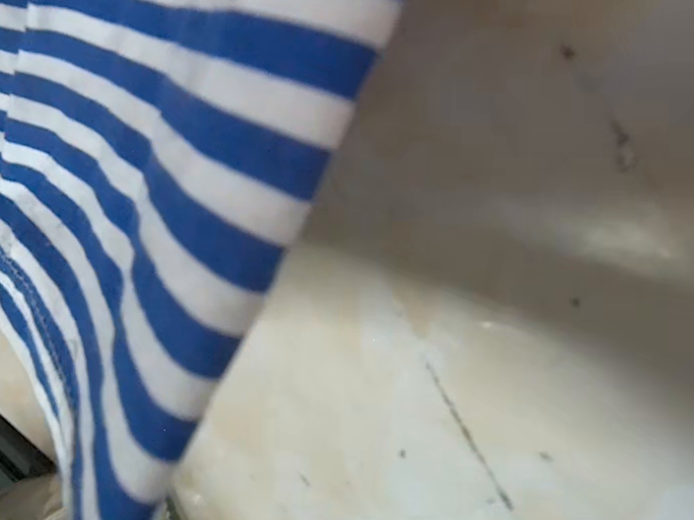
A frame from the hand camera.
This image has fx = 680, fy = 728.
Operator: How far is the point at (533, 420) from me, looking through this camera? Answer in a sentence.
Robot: From where the picture was taken, the point at (533, 420) is about 0.132 m away.
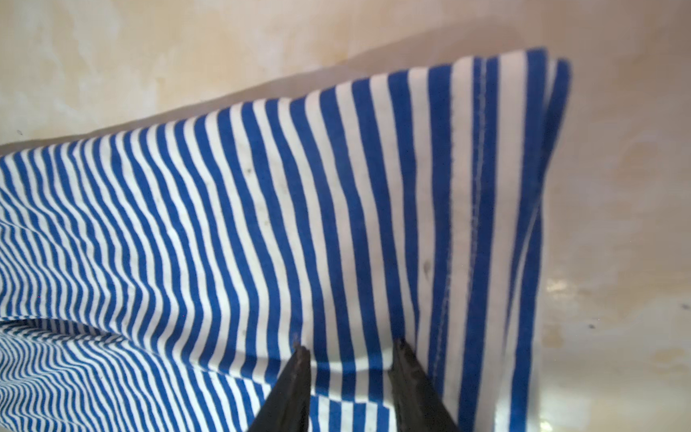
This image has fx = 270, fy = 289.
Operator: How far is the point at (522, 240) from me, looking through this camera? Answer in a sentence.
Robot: From where the picture was taken, the point at (522, 240) is about 0.073 m away.
